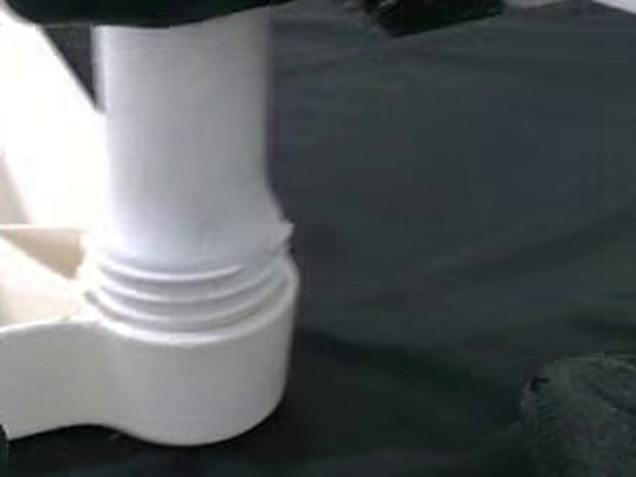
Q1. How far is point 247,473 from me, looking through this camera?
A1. 19.1 centimetres

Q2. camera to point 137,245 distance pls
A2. 18.8 centimetres

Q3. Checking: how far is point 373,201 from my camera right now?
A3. 32.1 centimetres

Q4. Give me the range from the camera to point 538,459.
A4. 9.6 centimetres

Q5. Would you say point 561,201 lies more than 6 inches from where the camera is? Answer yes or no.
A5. yes

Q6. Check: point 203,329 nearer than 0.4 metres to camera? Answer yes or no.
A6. yes

